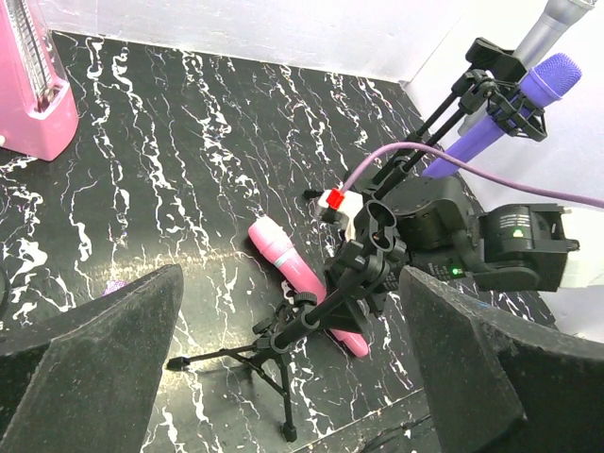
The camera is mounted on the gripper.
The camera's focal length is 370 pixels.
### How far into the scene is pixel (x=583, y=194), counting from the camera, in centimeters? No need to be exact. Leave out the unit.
72

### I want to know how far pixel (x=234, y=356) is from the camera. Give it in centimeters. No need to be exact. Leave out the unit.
41

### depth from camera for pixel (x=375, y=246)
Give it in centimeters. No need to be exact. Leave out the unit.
25

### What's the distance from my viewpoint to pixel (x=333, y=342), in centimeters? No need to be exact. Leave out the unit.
51

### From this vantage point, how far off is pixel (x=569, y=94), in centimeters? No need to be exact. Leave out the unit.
72

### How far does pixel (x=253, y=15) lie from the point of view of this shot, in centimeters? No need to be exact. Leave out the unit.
71

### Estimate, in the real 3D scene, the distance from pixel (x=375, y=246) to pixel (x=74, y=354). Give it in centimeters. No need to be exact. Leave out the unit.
20

